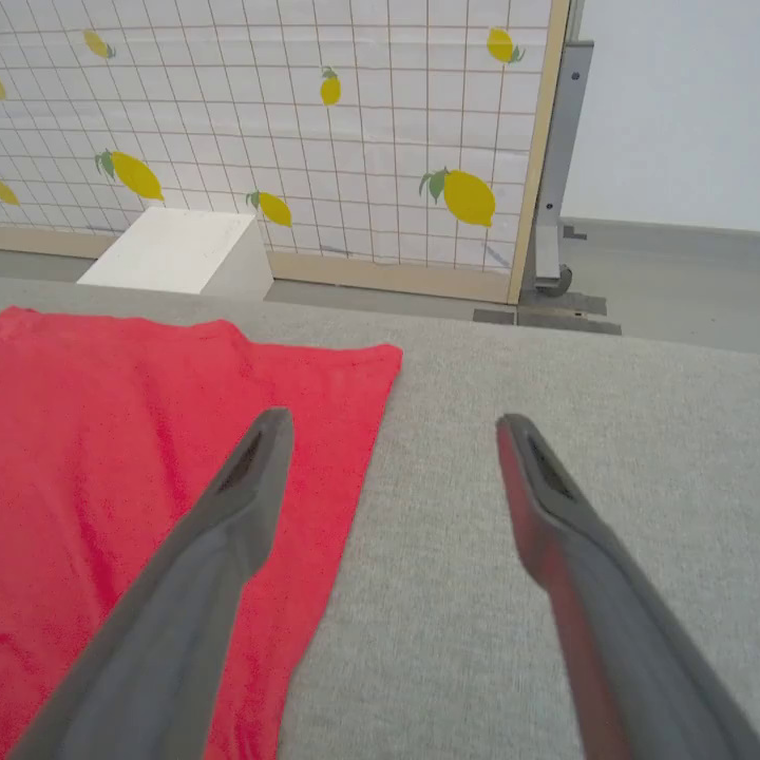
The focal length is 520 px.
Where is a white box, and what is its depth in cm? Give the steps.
Pixel: (175, 252)
Edge pixels: (110, 247), (267, 257)
Size in pixels = sqrt((267 - 110)^2 + (257 - 247)^2) = 157 px
Actual size: about 26.9 cm
Depth = focal length * actual size / size in pixels = 520 * 26.9 / 157 = 89.1 cm
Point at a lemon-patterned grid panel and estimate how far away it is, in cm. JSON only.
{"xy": [228, 128], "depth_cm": 81.4}
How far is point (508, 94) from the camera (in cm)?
68.1
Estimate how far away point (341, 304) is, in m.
0.973
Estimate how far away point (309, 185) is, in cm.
85.4
